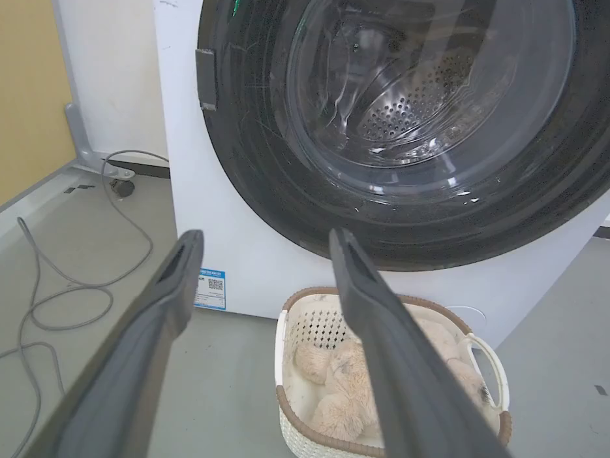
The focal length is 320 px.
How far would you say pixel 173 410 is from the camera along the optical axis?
0.503 m

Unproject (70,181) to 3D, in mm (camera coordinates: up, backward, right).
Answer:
(156, -970, -772)

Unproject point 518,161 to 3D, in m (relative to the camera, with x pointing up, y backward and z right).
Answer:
(0.082, -0.406, 0.260)

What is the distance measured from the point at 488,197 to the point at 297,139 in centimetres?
25.4

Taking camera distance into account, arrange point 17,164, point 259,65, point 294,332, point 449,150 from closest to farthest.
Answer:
point 259,65 < point 449,150 < point 294,332 < point 17,164

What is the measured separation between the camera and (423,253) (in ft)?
1.511

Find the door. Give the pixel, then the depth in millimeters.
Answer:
(263,189), 416 millimeters

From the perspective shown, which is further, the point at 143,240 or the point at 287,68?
the point at 143,240

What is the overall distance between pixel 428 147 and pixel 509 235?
0.503ft

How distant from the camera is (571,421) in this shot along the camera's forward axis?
585 millimetres

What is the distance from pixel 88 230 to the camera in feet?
2.672

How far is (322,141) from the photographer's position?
17.29 inches

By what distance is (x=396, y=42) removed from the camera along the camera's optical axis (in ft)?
1.241

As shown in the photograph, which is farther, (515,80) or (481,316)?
(481,316)

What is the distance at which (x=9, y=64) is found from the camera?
65.9 centimetres

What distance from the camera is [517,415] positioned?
580 mm

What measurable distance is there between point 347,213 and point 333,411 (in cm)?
28.1

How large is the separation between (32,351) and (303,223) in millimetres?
559
